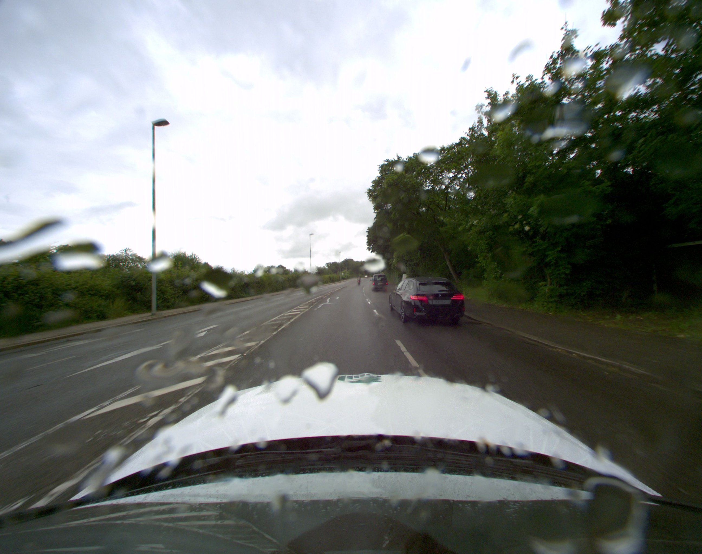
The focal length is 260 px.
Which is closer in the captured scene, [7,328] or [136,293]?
[7,328]

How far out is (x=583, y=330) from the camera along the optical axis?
20.4ft

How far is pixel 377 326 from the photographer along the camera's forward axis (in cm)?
795

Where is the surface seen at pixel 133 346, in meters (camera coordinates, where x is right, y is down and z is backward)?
(-5.69, 1.79, -6.72)

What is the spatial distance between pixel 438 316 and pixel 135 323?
1219 centimetres

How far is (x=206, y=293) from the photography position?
21.2m

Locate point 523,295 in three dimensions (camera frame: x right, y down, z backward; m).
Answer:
(6.71, 0.79, -10.48)

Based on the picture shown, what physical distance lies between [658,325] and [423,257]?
17425 millimetres

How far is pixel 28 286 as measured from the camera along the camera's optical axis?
9.57m

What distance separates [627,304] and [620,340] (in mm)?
6322

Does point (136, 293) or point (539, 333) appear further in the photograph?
point (136, 293)

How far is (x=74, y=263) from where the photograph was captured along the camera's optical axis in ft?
48.4

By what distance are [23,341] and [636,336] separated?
1600 cm

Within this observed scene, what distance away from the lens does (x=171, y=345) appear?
643 cm

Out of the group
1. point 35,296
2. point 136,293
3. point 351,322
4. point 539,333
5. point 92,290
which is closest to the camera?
point 539,333

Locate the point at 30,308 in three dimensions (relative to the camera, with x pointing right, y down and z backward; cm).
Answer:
(-1179, 120, -952)

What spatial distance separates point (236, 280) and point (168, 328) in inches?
631

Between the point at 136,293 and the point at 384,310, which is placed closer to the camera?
the point at 384,310

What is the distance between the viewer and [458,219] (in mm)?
13877

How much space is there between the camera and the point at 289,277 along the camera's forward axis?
138ft

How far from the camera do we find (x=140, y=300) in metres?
14.6

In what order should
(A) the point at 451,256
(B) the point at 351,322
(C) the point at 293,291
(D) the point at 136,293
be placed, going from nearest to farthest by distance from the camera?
(B) the point at 351,322 < (D) the point at 136,293 < (A) the point at 451,256 < (C) the point at 293,291

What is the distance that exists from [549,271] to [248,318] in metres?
11.5
